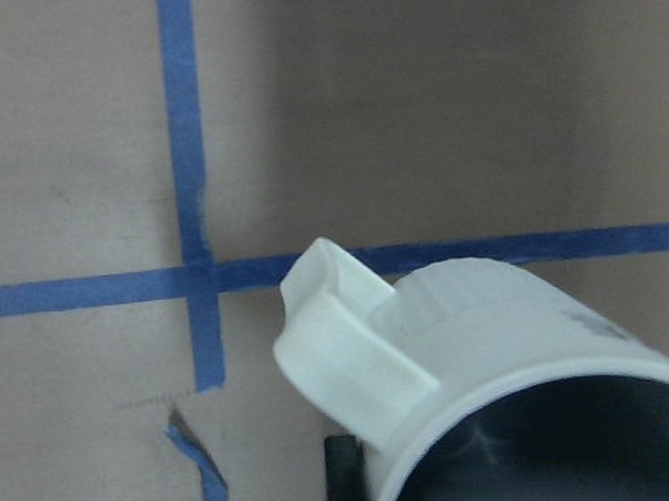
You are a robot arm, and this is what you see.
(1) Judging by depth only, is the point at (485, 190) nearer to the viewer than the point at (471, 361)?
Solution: no
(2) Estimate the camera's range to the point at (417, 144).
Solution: 216 mm
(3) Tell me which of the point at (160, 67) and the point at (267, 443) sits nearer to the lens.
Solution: the point at (160, 67)
